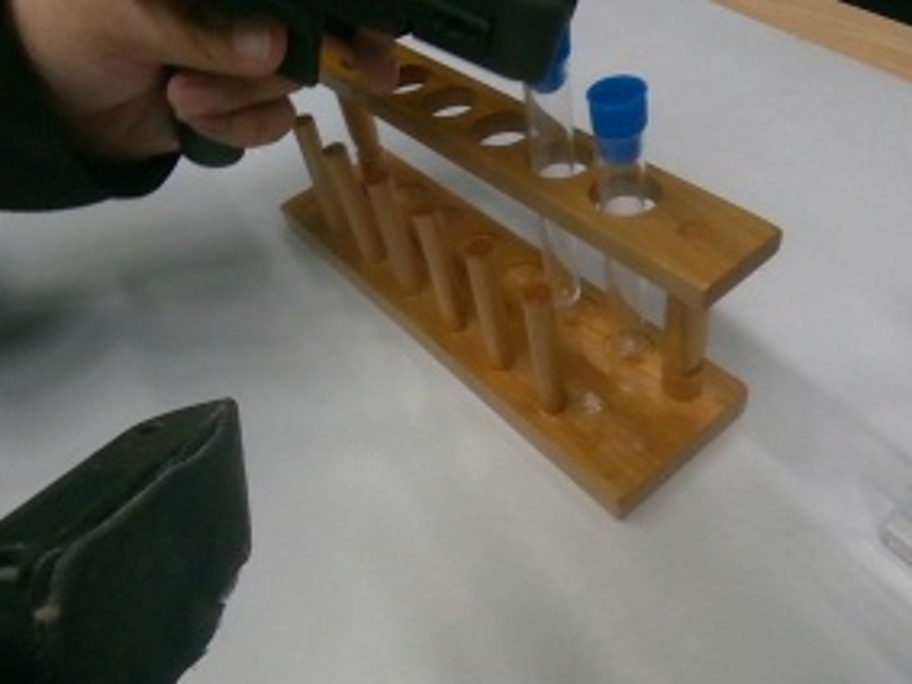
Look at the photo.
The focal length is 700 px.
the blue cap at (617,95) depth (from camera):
18.7 cm.
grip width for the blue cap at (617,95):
1.5 cm.
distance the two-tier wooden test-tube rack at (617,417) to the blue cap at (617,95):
11.0 cm.
